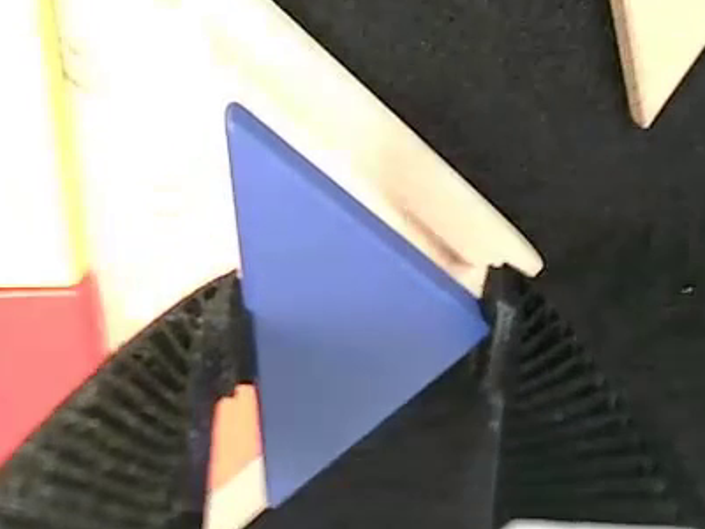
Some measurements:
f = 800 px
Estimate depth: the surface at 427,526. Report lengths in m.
about 0.188 m
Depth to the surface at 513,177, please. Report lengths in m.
about 0.153 m
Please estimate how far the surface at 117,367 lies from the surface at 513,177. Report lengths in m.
about 0.083 m
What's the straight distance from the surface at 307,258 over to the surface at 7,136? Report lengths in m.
about 0.060 m
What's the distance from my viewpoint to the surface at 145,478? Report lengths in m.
about 0.089 m
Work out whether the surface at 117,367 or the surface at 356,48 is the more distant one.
the surface at 356,48
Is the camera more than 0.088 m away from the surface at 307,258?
yes
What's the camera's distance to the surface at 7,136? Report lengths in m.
about 0.138 m
